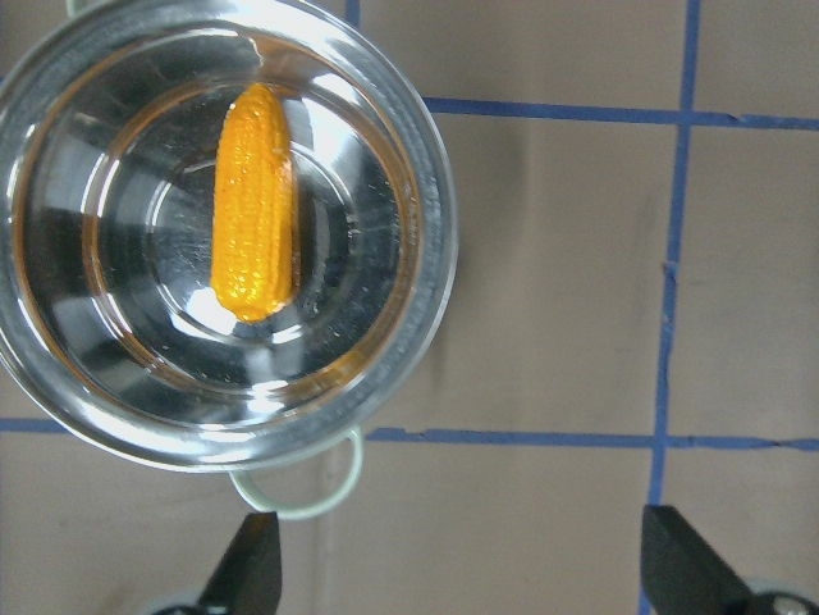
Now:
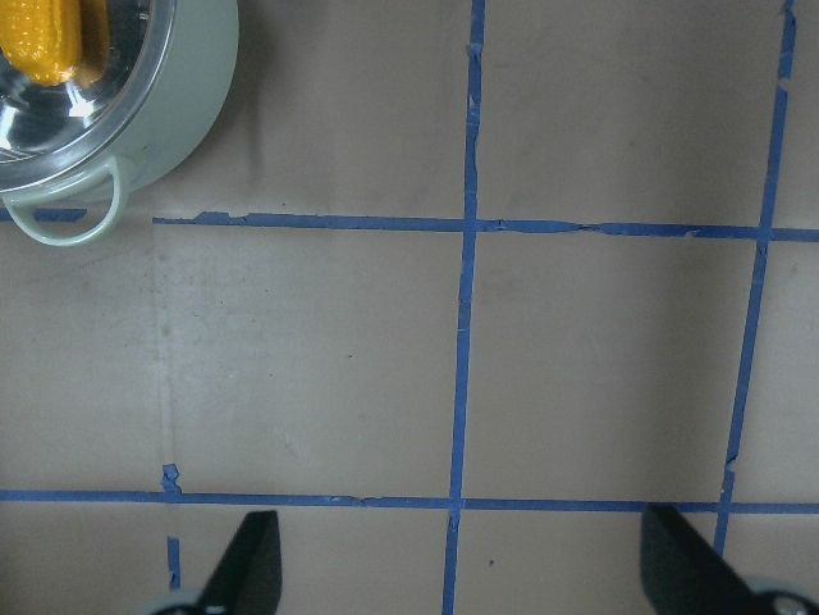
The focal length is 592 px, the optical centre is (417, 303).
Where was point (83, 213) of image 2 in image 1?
hidden
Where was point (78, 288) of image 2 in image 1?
[236, 508]
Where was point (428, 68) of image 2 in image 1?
[622, 284]
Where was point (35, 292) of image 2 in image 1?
[187, 512]
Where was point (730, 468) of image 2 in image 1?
out of view
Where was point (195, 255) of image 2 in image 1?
[366, 473]
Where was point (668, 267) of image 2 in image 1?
out of view
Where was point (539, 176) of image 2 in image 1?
[732, 392]
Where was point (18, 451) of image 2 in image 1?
out of view
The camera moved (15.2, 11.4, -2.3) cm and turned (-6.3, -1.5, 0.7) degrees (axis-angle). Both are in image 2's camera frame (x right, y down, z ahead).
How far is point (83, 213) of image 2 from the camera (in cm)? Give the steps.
Match in image 1: hidden, so can't triangulate
Estimated depth ≈ 46.1 cm
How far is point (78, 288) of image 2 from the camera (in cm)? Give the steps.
Match in image 1: (236, 508)
Lens distortion: small
Without the rotation = (236, 508) rotated by (6.3, 1.5, -0.7) degrees = (260, 438)
Disparity in x = 260 - 78 = 182 px
Pixels from centre = 260 - 417 = -157 px
Depth = (focal length × move right - pixels from centre × move ahead) / disparity = (592 × 15.2 - (-157) × (-2.3)) / 182 = (8998.4 - 361.1) / 182 = 8637.3 / 182 = 47.5 cm
